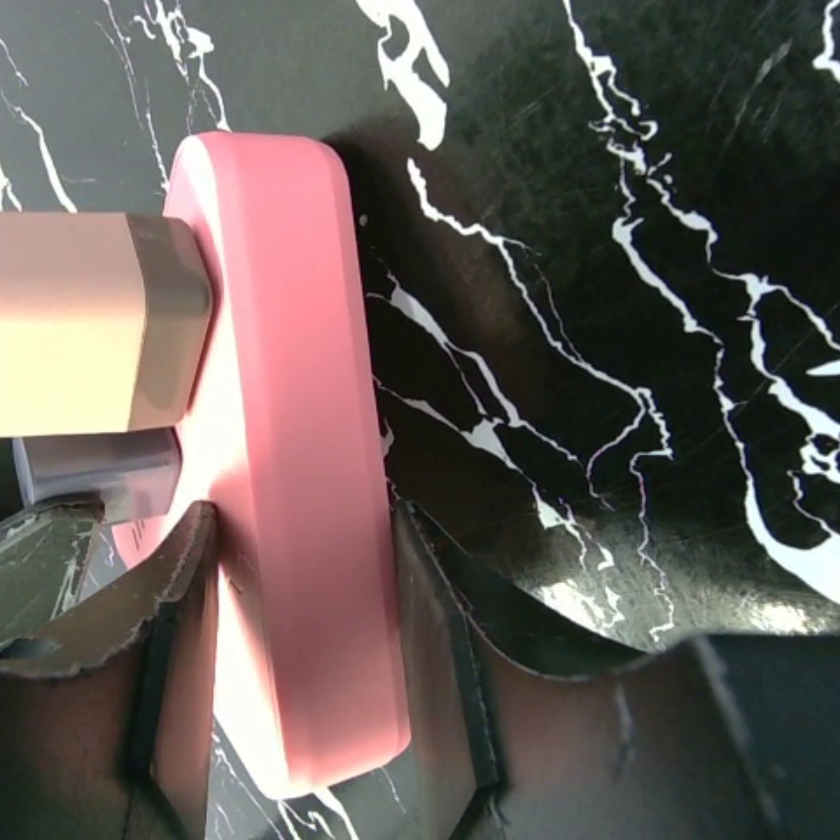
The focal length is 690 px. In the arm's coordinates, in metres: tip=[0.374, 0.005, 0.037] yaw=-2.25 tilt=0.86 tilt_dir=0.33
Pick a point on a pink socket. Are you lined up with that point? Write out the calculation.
Pink socket: pixel (277, 429)
Going straight down, the gripper lands at: (402, 466)
Offset right in the picture ≈ 0.004 m
Offset up in the picture ≈ 0.027 m
Picture right, in the arm's axes = (cos(yaw), sin(yaw)) = (cos(-2.25), sin(-2.25)) = (-0.628, -0.778)
Picture up, in the arm's axes = (-sin(yaw), cos(yaw)) = (0.778, -0.628)
Move = offset right × picture right + offset up × picture up = 0.004 × (-0.628, -0.778) + 0.027 × (0.778, -0.628) = (0.018, -0.020) m
Goal = tip + move = (0.374, 0.005) + (0.018, -0.020) = (0.392, -0.015) m
Length of the move = √(0.018² + (-0.020)²) = 0.027 m
Lined up (within 0.02 m)? 0.027 ≥ 0.02, so no
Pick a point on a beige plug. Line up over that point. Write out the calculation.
Beige plug: pixel (76, 314)
Going straight down, the gripper lands at: (402, 466)
Offset right in the picture ≈ -0.022 m
Offset up in the picture ≈ 0.049 m
Picture right, in the arm's axes = (cos(yaw), sin(yaw)) = (cos(-2.25), sin(-2.25)) = (-0.628, -0.778)
Picture up, in the arm's axes = (-sin(yaw), cos(yaw)) = (0.778, -0.628)
Move = offset right × picture right + offset up × picture up = -0.022 × (-0.628, -0.778) + 0.049 × (0.778, -0.628) = (0.052, -0.014) m
Goal = tip + move = (0.374, 0.005) + (0.052, -0.014) = (0.426, -0.009) m
Length of the move = √(0.052² + (-0.014)²) = 0.054 m
Lined up already (within 0.02 m)? 0.054 ≥ 0.02, so no
